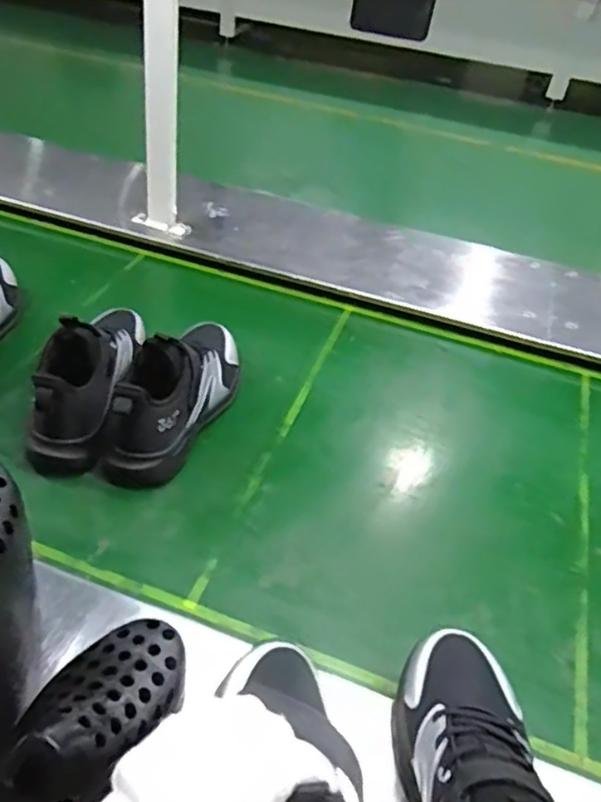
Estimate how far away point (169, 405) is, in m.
0.68
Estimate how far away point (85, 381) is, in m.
0.70
